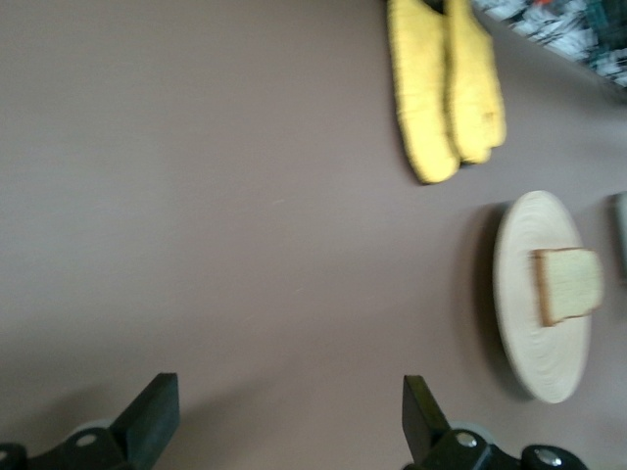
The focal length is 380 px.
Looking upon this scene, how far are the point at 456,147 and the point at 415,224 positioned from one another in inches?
4.61

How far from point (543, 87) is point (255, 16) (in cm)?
64.8

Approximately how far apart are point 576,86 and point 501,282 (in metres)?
0.673

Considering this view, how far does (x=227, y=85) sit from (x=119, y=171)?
0.366ft

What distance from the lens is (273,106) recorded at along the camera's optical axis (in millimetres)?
324

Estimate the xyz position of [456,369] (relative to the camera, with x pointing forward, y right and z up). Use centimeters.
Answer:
(44.3, 16.4, -15.3)

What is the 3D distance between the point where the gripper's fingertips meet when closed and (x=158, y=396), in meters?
0.056

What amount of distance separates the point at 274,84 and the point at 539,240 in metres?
0.467

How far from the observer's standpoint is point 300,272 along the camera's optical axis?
32.1cm

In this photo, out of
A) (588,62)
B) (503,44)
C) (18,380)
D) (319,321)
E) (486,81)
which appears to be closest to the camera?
(18,380)

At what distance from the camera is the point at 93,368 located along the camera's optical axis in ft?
0.726

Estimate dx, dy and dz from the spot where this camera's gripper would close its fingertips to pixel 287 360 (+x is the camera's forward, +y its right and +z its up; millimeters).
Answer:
(139, -13, -35)

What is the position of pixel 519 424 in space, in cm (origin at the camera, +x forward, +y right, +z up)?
(52.0, 28.1, -25.6)

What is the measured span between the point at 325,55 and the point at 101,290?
0.290m

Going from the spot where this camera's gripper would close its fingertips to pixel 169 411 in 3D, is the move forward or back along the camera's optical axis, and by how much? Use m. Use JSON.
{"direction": "back", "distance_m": 0.022}

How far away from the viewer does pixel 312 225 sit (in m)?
0.335

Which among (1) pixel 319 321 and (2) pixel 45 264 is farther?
(1) pixel 319 321

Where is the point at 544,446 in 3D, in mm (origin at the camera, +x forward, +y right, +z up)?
(100, 61, -55)

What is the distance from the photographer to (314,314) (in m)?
0.326

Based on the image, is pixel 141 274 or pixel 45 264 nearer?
pixel 45 264

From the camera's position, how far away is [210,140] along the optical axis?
0.284 m

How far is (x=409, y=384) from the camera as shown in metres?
0.141

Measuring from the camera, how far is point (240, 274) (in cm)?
28.7

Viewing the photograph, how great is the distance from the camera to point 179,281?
258 millimetres

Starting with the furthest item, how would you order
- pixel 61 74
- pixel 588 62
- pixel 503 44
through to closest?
pixel 588 62
pixel 503 44
pixel 61 74

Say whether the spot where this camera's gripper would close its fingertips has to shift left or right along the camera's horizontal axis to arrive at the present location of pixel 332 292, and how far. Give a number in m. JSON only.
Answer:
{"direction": "right", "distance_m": 0.025}

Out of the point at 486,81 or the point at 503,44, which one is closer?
the point at 486,81
